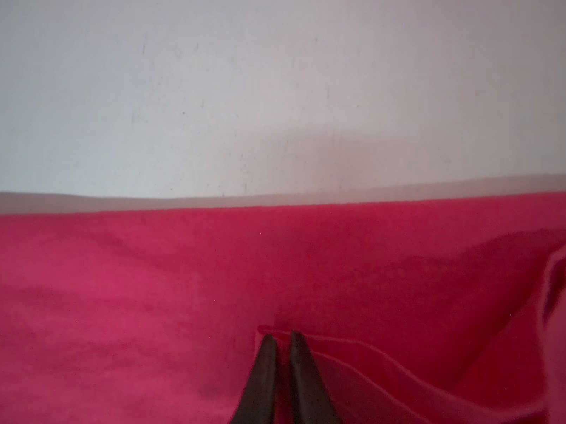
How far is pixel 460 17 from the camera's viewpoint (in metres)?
0.105

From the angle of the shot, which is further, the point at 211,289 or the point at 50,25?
the point at 50,25

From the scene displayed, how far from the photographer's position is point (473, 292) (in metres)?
0.089

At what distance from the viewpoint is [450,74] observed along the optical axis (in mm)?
103

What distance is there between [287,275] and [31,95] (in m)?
0.155

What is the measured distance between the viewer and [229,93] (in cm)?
11.1

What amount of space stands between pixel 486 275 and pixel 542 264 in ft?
0.064

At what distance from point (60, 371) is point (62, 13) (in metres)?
0.164

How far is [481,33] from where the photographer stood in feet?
0.339

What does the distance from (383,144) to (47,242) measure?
151 mm

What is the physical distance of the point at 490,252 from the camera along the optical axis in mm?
90

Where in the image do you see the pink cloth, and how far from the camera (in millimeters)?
[174,293], 99 millimeters

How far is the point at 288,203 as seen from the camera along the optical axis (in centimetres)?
10.5

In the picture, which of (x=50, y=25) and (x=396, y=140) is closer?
(x=396, y=140)

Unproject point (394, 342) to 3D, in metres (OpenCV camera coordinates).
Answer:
(0.042, 0.046, 0.090)

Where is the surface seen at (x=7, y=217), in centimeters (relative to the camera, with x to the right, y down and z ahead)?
(-12.8, 0.2, 11.0)

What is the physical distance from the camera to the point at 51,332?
101 millimetres
